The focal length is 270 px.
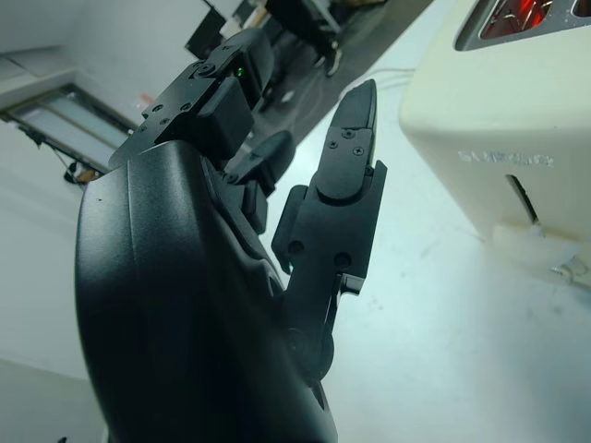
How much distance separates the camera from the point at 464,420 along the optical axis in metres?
0.169

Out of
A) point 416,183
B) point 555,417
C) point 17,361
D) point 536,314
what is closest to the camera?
point 555,417

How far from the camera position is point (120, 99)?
403.8 cm

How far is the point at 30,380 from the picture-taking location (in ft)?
4.992

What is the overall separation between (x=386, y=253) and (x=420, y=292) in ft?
0.165

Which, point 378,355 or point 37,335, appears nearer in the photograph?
point 378,355

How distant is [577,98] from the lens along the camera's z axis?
8.0 centimetres

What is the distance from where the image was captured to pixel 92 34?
3522 millimetres

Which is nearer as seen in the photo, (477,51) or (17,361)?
(477,51)

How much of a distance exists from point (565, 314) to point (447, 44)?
169 mm

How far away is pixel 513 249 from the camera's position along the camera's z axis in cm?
13.6

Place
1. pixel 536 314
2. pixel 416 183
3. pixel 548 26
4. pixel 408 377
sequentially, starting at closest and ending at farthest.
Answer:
pixel 548 26 < pixel 536 314 < pixel 408 377 < pixel 416 183

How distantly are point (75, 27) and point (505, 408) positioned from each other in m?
5.085

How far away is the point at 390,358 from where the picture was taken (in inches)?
8.64

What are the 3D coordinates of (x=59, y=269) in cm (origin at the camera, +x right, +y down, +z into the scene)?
(-183.5, 44.8, 218.3)

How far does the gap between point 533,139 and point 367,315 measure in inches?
7.91

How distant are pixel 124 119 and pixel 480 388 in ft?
16.775

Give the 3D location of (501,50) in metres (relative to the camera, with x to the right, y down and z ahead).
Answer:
(0.086, -0.066, 0.108)

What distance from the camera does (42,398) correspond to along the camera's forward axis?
151.1 cm

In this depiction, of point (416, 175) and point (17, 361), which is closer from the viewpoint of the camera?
point (416, 175)

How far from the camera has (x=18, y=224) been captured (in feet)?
7.083

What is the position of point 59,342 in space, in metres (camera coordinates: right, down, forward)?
(-1.561, 0.880, 1.844)

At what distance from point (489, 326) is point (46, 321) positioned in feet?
8.380
